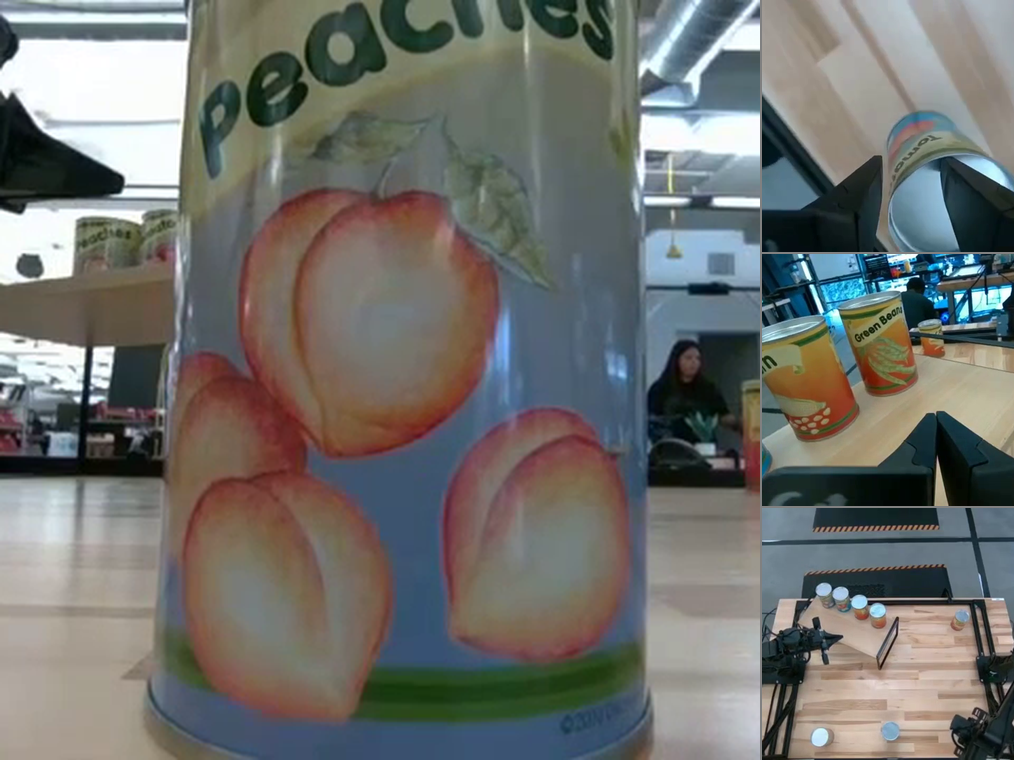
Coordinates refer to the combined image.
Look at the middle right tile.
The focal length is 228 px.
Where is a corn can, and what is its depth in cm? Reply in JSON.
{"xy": [802, 380], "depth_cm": 18.0}
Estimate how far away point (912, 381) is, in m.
0.260
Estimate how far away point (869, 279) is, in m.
4.359
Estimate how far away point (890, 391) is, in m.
0.250
